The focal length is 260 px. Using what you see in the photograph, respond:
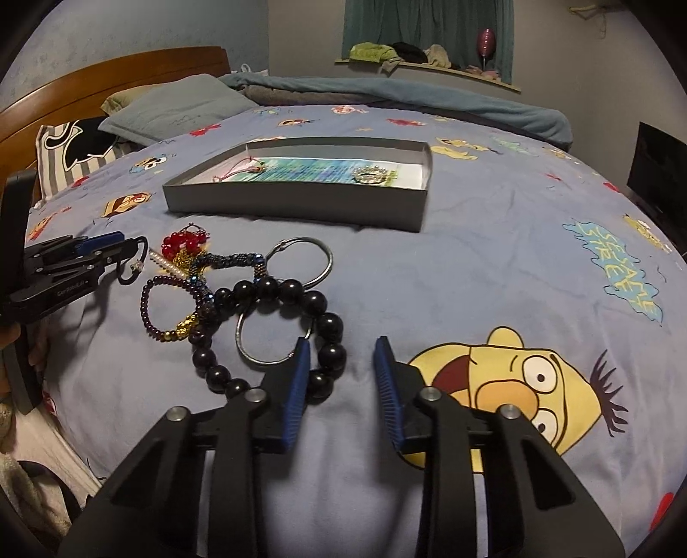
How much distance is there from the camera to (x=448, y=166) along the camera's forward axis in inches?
13.41

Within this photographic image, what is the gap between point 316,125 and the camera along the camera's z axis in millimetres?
630

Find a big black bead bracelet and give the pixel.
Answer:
(331, 322)

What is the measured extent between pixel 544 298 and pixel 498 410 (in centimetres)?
11.1

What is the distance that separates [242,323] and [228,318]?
0.45 inches

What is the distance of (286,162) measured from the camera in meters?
0.363

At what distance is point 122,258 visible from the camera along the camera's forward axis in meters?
0.183

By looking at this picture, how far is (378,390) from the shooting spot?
4.33 inches

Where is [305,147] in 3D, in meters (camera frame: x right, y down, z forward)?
(-0.052, -0.201, 0.360)

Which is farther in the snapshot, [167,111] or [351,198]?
[167,111]

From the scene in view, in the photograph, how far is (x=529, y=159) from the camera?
1.513 ft

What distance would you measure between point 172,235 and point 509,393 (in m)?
0.265

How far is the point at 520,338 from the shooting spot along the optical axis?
11.9cm

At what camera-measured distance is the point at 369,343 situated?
126 millimetres

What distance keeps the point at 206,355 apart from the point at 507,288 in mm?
182

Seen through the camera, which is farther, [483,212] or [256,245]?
[483,212]

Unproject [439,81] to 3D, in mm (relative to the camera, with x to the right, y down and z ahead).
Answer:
(835, -1671, 1622)

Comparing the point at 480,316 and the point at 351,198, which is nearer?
the point at 480,316
